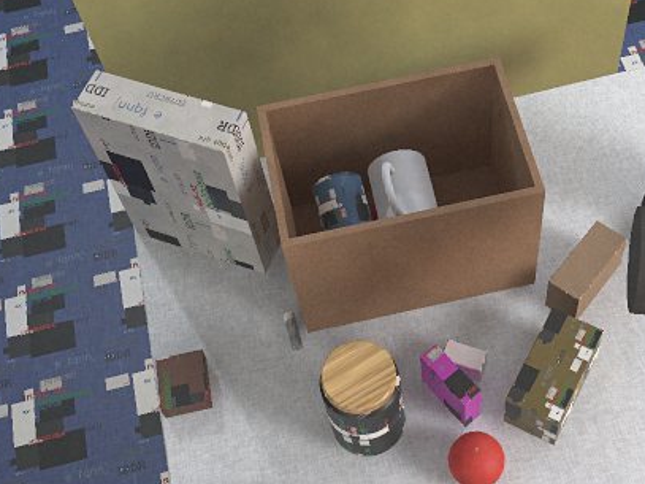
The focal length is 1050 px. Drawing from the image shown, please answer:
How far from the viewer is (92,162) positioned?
246.8 centimetres

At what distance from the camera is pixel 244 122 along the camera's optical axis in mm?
1194

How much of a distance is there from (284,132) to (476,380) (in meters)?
0.39

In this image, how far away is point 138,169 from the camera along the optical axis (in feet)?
4.22

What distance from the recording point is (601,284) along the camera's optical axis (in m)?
1.32

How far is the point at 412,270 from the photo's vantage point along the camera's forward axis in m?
1.26

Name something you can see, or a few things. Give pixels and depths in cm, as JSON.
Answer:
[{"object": "box", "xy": [183, 383], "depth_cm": 131.2}, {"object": "block", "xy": [468, 359], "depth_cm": 127.1}]

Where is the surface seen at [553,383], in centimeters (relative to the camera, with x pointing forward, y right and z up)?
(120.4, 26.8, -16.3)

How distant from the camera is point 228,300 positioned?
1392 millimetres

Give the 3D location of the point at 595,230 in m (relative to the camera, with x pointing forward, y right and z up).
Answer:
(1.303, 0.343, 0.014)

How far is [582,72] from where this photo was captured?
1.88m

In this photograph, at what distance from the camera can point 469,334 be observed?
52.22 inches
